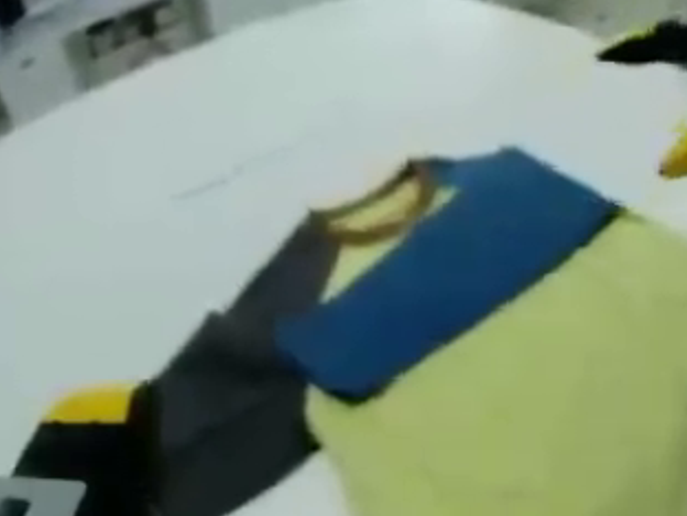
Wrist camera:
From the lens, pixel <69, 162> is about 67 cm away.
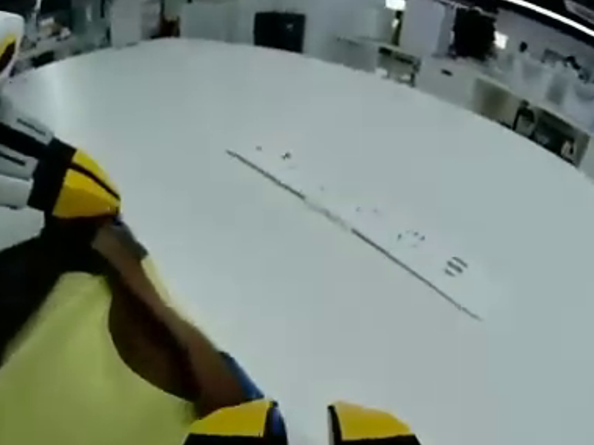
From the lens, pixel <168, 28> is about 626 cm away.
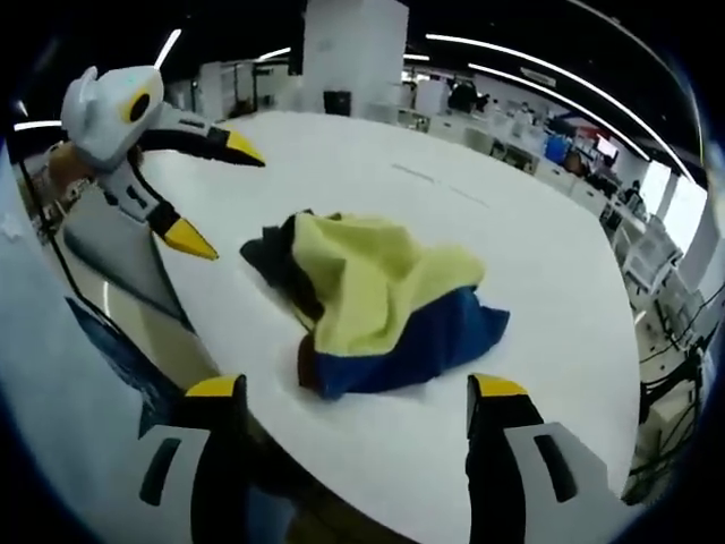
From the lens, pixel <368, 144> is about 75 cm away.
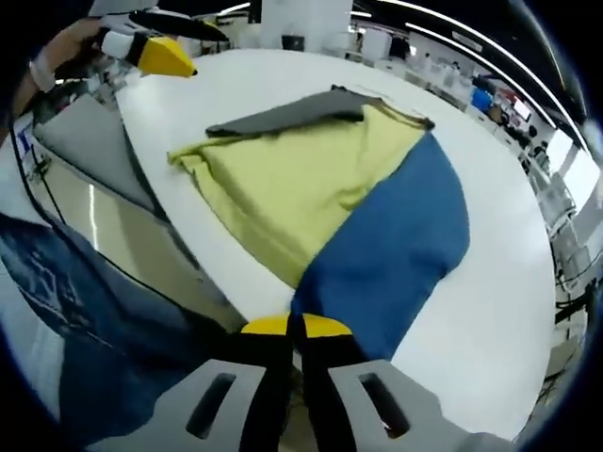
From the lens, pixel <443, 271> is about 14 cm away.
